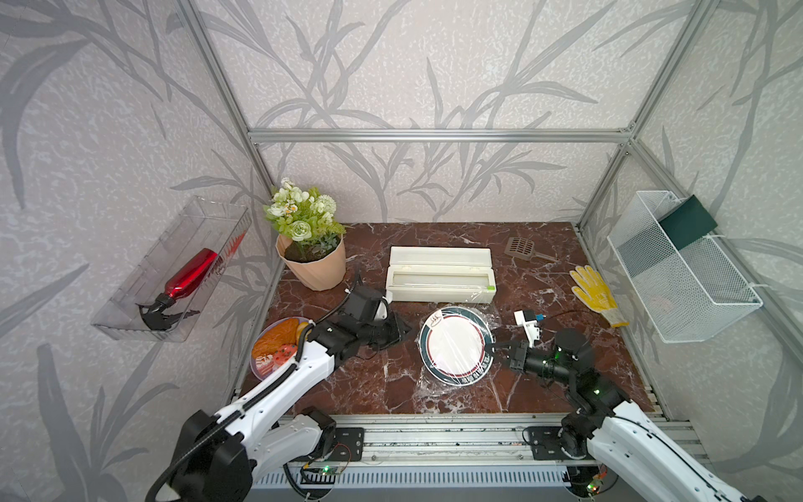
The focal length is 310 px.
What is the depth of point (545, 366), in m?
0.653
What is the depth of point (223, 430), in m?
0.411
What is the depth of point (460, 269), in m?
1.001
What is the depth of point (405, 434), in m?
0.776
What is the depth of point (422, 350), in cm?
70.8
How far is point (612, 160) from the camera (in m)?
1.040
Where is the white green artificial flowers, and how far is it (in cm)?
(303, 218), 85.6 cm
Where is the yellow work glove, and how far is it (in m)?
(594, 293), 1.024 m
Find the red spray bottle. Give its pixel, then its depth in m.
(198, 268), 0.654 m
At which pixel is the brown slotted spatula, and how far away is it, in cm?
(523, 249), 112.2 cm
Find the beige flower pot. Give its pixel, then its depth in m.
(327, 272), 0.932 m
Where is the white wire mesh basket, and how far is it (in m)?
(699, 296), 0.615 m
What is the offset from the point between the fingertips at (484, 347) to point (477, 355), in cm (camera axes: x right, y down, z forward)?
-1.7, 1.9, -0.4
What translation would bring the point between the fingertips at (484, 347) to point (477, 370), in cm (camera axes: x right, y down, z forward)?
-2.1, 4.5, -2.6
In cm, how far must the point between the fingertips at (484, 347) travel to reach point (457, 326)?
7.9
